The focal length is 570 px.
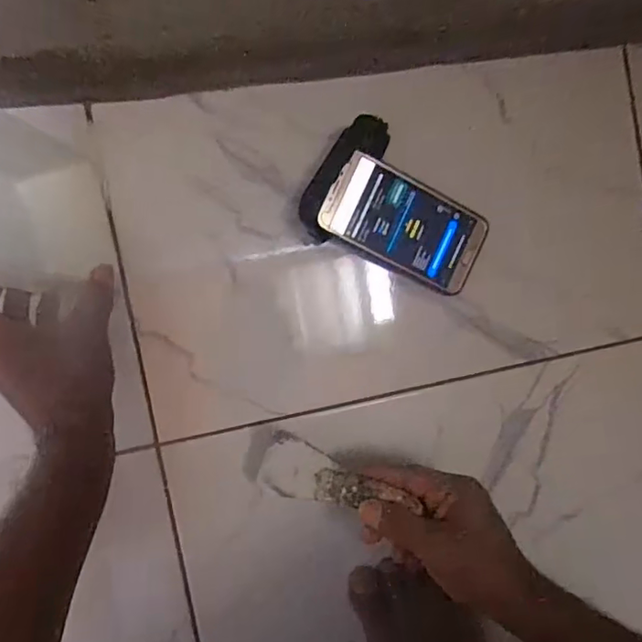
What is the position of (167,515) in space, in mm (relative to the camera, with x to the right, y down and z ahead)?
(-134, 169, 499)

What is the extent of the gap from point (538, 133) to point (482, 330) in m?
0.192

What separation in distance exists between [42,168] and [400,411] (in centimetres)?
35.6

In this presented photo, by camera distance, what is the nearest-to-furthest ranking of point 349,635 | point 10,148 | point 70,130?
point 10,148
point 70,130
point 349,635

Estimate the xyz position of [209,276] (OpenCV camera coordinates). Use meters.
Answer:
(-0.096, -0.038, 0.496)

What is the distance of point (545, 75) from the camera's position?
51.9cm

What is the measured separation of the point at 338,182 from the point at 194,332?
0.178m

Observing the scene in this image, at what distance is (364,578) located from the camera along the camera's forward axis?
50.8cm

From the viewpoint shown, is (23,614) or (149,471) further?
(149,471)

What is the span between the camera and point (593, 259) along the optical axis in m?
0.552

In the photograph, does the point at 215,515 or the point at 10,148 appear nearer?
the point at 10,148

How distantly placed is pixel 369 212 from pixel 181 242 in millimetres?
165

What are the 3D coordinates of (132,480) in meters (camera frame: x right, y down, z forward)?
(-0.163, 0.138, 0.494)

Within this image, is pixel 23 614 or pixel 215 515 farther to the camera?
pixel 215 515

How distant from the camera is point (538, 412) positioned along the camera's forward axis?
21.42 inches

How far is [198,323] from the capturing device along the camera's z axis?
0.495 m

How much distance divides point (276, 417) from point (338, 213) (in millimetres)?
186

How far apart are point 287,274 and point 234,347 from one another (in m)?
0.079

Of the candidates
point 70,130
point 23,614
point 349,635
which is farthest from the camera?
point 349,635

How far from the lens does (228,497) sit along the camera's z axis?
0.501 meters

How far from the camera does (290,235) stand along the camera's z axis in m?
0.497

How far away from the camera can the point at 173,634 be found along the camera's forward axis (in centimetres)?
50.3

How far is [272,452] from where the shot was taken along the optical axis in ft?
1.535
